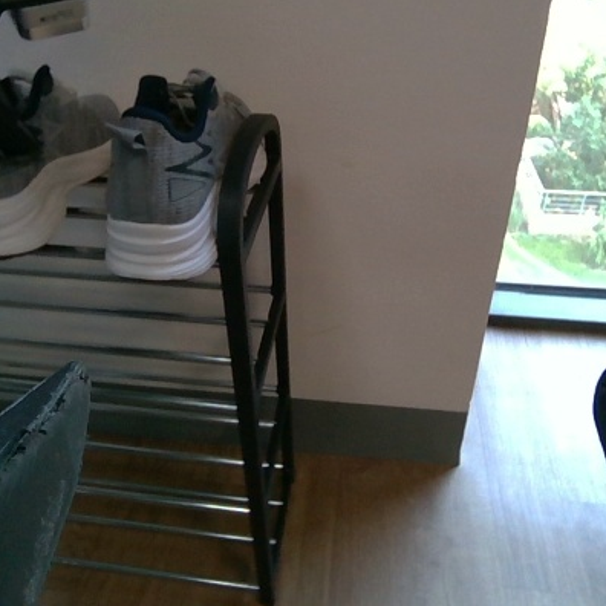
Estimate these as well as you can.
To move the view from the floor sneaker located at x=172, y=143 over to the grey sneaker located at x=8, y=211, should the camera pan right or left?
Left.
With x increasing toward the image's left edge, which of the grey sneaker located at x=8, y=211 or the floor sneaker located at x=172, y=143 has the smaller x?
The floor sneaker.
